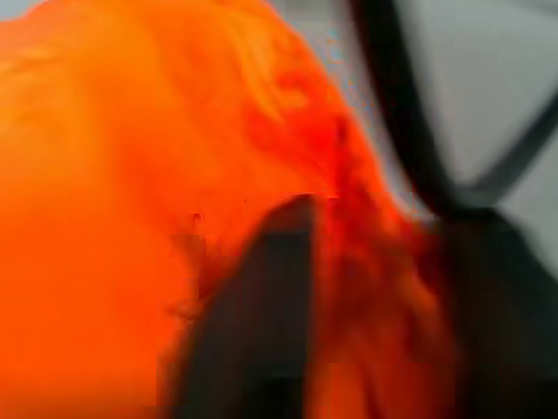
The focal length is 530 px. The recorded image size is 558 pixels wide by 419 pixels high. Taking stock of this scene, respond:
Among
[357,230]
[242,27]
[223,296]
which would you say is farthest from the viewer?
[242,27]

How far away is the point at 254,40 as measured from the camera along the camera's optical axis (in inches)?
4.63

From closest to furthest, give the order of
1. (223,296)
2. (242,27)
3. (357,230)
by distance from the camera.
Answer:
(223,296) → (357,230) → (242,27)

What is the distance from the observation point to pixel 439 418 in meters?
0.074

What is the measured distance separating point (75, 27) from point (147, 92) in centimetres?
2.6

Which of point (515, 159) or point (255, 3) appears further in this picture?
point (255, 3)

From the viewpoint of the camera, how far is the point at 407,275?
86 mm

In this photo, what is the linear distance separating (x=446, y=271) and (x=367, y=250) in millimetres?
14

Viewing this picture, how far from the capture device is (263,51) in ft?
0.383

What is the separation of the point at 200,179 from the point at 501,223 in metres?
0.056

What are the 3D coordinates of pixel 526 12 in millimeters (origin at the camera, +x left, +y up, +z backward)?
(-67, 53, -133)

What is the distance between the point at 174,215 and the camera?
99 millimetres

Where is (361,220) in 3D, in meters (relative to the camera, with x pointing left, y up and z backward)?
(-0.015, -0.002, -0.094)

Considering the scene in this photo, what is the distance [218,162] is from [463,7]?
8.6cm

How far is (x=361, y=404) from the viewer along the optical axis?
78mm

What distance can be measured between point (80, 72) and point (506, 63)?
0.098 metres

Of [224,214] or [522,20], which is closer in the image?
[224,214]

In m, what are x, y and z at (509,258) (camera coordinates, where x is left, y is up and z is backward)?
(-0.034, -0.007, -0.076)

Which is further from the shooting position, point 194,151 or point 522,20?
point 522,20

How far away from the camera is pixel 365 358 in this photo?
8.1cm

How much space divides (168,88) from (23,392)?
63 millimetres

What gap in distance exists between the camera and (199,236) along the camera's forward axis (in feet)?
0.320

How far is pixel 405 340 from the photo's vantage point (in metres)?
0.081
